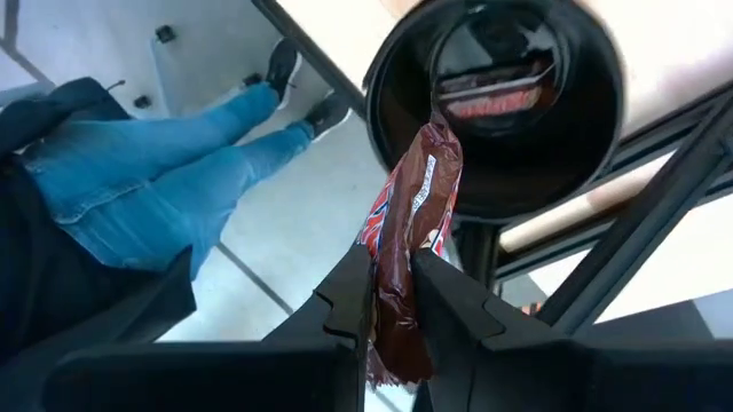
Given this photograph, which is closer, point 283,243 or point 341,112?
point 341,112

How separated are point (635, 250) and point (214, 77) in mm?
1639

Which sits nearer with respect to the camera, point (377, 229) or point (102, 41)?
point (377, 229)

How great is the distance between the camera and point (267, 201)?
5.866 feet

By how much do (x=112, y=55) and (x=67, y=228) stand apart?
148.5 cm

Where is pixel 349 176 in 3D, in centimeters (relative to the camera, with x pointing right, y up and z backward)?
(-6.1, 10.9, -152.4)

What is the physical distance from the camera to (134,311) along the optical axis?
21.90 inches

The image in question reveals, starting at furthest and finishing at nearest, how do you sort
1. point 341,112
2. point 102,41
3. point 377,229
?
point 102,41
point 341,112
point 377,229

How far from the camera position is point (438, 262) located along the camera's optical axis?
0.093m

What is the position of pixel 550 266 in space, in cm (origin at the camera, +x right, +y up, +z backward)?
(19.3, -6.5, -38.7)

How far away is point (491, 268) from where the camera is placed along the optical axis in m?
0.330

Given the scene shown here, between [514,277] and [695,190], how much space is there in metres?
0.204

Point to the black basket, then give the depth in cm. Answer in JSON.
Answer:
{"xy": [596, 126], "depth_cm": 22.7}

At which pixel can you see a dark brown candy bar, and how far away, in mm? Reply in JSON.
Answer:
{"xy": [415, 196], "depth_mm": 109}

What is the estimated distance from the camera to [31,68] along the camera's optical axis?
1.930 metres

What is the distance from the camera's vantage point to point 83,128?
28.40 inches

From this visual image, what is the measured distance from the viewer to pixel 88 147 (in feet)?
2.279

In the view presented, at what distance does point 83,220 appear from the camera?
1.951 feet

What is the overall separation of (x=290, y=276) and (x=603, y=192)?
187.3 centimetres
